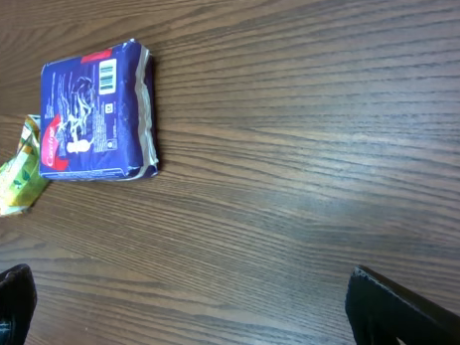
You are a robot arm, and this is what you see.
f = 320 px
[request] Seen from the wrist camera, if the arm fetches the purple packet seen at <97, 95> and brings it back to the gripper's starting point, is the trip back a move to the left?
(1) yes
(2) no
[reply] (2)
[request] Is the barcode seen at <108, 65> inside a full-height crop that spans from the image's left edge to the gripper?
(1) no
(2) yes
[reply] (2)
